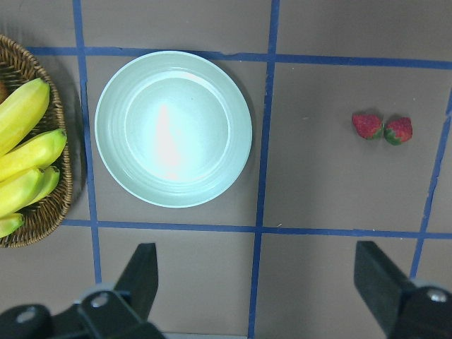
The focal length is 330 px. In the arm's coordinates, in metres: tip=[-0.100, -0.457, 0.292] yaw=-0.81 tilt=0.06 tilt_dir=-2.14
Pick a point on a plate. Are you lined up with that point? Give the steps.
Plate: at (173, 131)
Where the gripper would land: (242, 143)
Gap right in the image ≈ -0.090 m
Gap up in the image ≈ 0.016 m
Image right, in the arm's axes = (cos(yaw), sin(yaw)) = (cos(-0.81), sin(-0.81)) = (0.689, -0.724)
Image up, in the arm's axes = (-sin(yaw), cos(yaw)) = (0.724, 0.689)
Move = gap right × image right + gap up × image up = -0.090 × (0.689, -0.724) + 0.016 × (0.724, 0.689) = (-0.050, 0.076) m
New position = tip + move = (-0.100, -0.457) + (-0.050, 0.076) = (-0.150, -0.381) m
Distance to move = √((-0.050)² + 0.076²) = 0.091 m
Lined up (within 0.02 m)? 0.091 ≥ 0.02, so no
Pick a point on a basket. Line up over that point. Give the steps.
Basket: at (19, 67)
Where the gripper would land: (242, 143)
Gap right in the image ≈ -0.273 m
Gap up in the image ≈ 0.099 m
Image right, in the arm's axes = (cos(yaw), sin(yaw)) = (cos(-0.81), sin(-0.81)) = (0.689, -0.724)
Image up, in the arm's axes = (-sin(yaw), cos(yaw)) = (0.724, 0.689)
Move = gap right × image right + gap up × image up = -0.273 × (0.689, -0.724) + 0.099 × (0.724, 0.689) = (-0.116, 0.266) m
New position = tip + move = (-0.100, -0.457) + (-0.116, 0.266) = (-0.216, -0.191) m
Distance to move = √((-0.116)² + 0.266²) = 0.290 m
Lined up already (within 0.02 m)? 0.290 ≥ 0.02, so no
